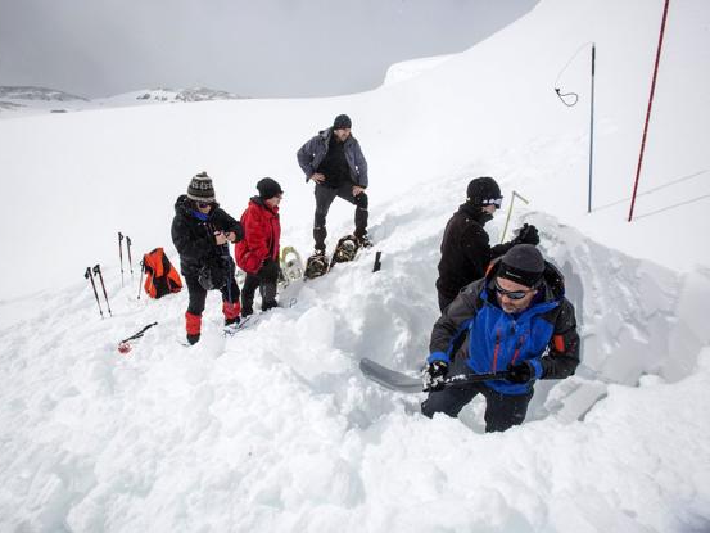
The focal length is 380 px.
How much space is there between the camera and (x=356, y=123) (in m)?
15.2

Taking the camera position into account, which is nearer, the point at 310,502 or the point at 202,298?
the point at 310,502

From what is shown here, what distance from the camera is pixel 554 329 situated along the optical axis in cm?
292

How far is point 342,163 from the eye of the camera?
18.9ft

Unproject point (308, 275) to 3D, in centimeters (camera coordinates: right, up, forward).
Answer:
(-71, -14, 578)

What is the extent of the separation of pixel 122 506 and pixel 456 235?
338 cm

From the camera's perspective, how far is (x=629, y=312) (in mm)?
4287

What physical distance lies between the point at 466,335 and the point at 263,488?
2.05m

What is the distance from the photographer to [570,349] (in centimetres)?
292

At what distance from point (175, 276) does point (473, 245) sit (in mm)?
5204

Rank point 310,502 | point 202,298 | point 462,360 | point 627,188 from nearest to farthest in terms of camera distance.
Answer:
point 310,502, point 462,360, point 202,298, point 627,188

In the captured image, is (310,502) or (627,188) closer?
(310,502)

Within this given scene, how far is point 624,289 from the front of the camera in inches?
174

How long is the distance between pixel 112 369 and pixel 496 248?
13.5 ft

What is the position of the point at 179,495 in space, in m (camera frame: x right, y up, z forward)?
(-1.19, -1.54, 2.51)

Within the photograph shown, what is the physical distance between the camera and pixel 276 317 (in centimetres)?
443

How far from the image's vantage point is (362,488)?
245 cm

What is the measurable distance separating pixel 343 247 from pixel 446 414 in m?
3.27

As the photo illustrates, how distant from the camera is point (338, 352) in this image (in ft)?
12.4

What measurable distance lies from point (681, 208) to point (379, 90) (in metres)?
15.1

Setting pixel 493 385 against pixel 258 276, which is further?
pixel 258 276

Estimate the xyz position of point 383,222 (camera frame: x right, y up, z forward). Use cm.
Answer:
(52, 82, 711)

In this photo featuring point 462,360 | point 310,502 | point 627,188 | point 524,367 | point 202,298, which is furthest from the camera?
point 627,188
